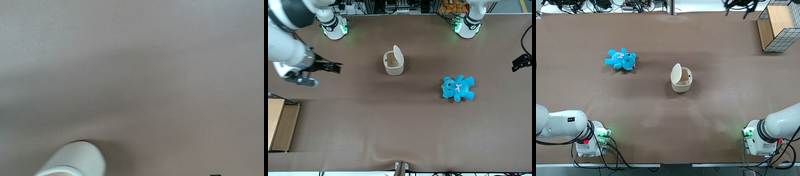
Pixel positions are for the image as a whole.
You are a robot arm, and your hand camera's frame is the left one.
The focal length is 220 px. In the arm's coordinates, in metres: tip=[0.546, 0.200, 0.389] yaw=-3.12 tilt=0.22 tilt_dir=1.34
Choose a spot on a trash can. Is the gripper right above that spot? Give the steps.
Trash can: pixel (80, 160)
Spot straight below the gripper: (166, 63)
Gap right in the image: about -0.195 m
Gap up in the image: about -0.206 m
Image right, in the arm's axes = (cos(yaw), sin(yaw)) = (cos(-3.12), sin(-3.12)) = (-1.000, -0.022)
Image up, in the arm's axes = (-sin(yaw), cos(yaw)) = (0.022, -1.000)
Move = gap right * image right + gap up * image up = -0.195 * (-1.000, -0.022) + (-0.206) * (0.022, -1.000) = (0.190, 0.210) m
Target = tip + move = (0.546, 0.200) + (0.190, 0.210) = (0.736, 0.410) m
Distance to move = sqrt(0.190^2 + 0.210^2) = 0.283 m
Lined up (within 0.02 m)? 0.283 >= 0.02, so no
